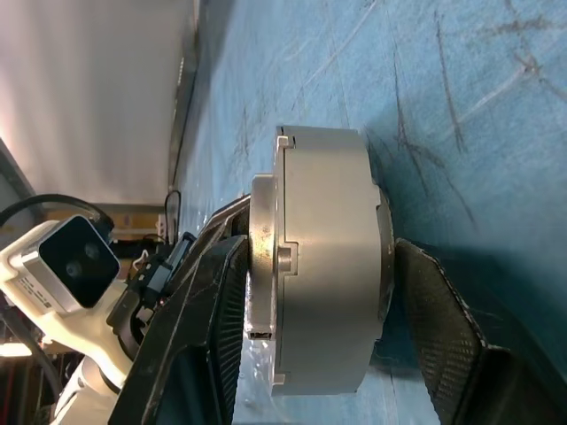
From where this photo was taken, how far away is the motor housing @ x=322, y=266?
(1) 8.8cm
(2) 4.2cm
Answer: 1
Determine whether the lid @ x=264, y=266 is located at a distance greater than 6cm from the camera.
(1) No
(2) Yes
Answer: 2
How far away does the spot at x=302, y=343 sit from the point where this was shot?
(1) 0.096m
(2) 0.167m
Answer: 1
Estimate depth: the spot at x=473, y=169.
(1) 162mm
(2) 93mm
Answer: 2
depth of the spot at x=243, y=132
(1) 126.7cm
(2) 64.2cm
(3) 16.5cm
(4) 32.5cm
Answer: 4
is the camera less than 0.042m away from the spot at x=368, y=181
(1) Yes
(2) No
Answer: 2
